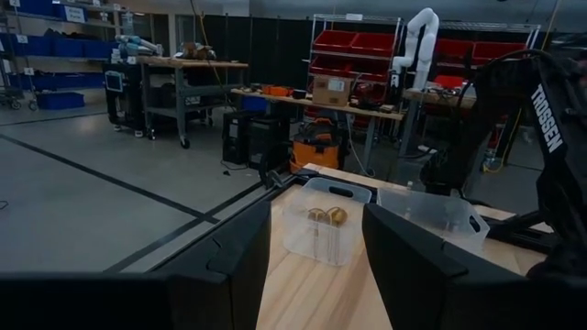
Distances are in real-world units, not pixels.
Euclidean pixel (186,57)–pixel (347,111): 2.3m
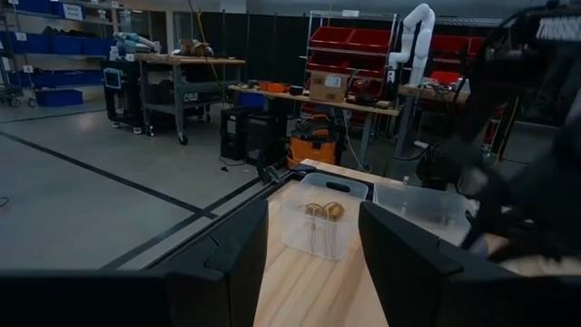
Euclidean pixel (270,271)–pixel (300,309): 0.1m
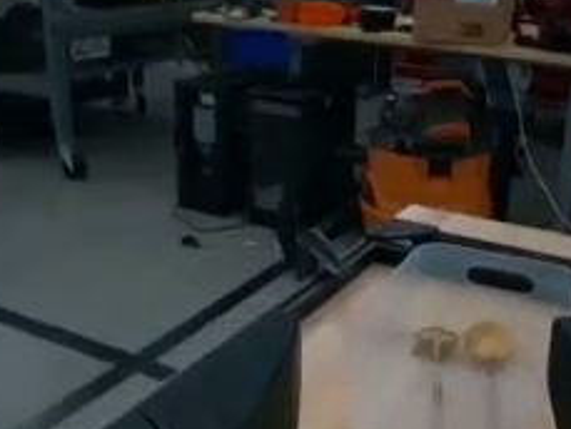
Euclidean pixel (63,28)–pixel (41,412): 2.0m
